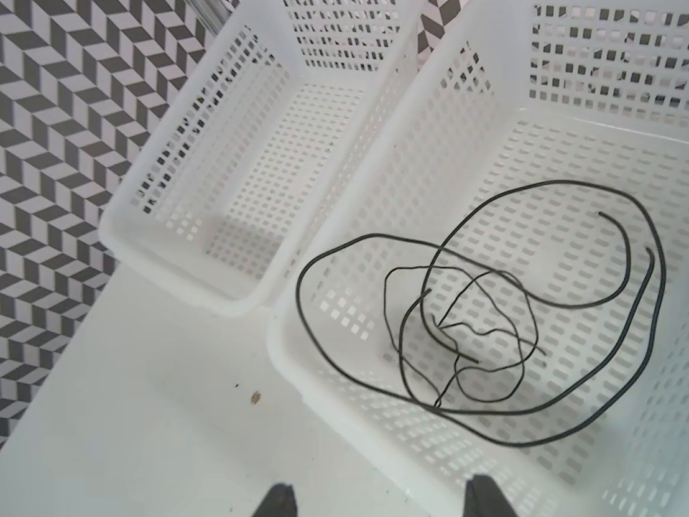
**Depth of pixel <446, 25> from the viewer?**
17.2 in

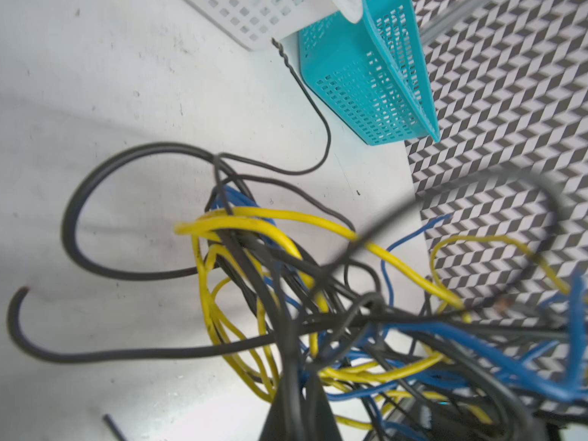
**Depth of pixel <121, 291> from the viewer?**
5.4 in

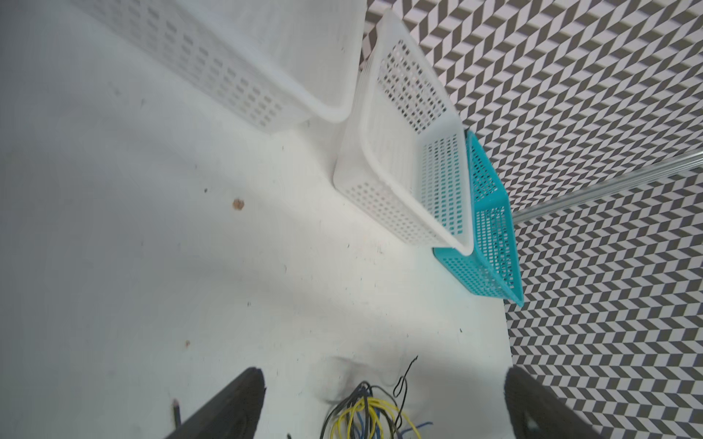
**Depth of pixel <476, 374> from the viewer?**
20.9 in

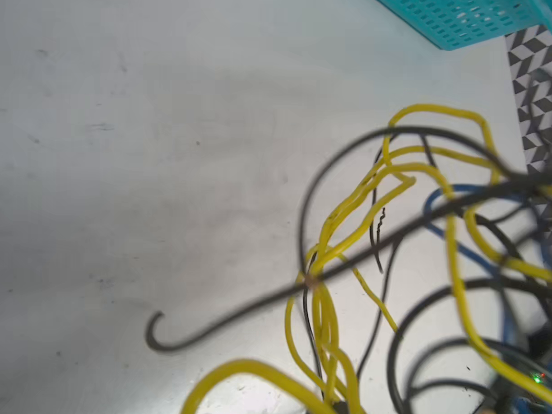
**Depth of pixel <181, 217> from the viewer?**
6.6 in

